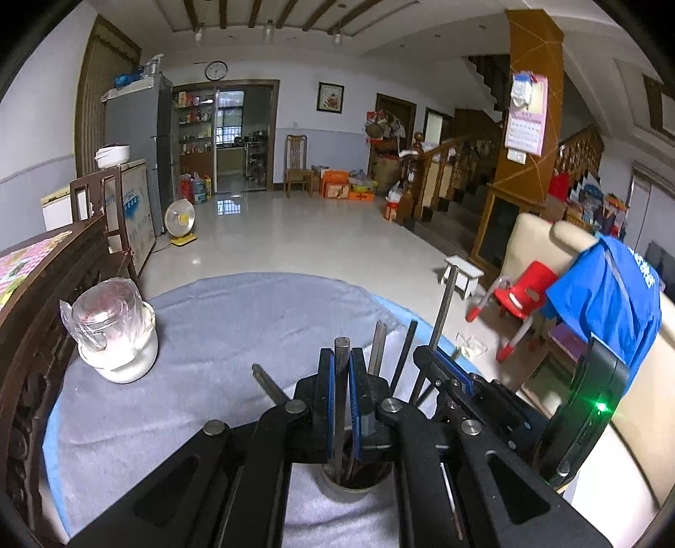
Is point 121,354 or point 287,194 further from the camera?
point 287,194

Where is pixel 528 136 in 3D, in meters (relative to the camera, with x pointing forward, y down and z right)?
(1.323, -1.172, 1.470)

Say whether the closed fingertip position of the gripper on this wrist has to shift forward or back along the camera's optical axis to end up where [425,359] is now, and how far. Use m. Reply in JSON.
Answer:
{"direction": "forward", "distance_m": 0.071}

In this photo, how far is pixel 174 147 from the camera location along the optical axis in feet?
8.623

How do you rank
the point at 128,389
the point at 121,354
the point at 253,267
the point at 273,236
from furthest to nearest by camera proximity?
the point at 273,236 > the point at 253,267 > the point at 128,389 > the point at 121,354

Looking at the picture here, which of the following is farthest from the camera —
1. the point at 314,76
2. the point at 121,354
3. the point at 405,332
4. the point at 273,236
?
the point at 314,76

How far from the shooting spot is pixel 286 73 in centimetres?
319.2

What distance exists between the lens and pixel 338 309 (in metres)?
0.626

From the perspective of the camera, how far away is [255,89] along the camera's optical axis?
11.057 feet

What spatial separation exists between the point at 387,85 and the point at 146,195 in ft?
14.918

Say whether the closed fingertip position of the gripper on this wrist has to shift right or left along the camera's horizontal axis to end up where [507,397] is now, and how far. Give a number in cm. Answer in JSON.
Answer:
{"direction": "right", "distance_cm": 14.0}

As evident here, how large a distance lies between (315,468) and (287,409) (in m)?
0.314

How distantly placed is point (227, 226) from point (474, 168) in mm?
3347

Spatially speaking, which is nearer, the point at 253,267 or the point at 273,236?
the point at 253,267

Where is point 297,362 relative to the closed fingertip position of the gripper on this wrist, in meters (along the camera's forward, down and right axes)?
(0.343, 0.103, -0.076)

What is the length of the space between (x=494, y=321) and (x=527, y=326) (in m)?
0.467

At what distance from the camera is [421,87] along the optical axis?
12.894 ft

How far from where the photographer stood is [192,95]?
2872 millimetres

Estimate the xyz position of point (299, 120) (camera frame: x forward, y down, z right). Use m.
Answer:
(3.791, -2.932, -0.654)

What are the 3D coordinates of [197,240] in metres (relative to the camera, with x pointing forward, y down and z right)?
(2.370, -0.507, -1.444)

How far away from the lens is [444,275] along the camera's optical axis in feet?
6.578

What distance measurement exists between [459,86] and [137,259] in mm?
6238

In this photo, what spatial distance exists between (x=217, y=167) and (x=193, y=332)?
4752 mm

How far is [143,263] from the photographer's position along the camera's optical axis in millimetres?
1868

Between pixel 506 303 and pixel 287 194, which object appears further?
pixel 287 194

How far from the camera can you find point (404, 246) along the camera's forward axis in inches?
105.12

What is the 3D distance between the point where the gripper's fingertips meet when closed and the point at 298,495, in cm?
28.2
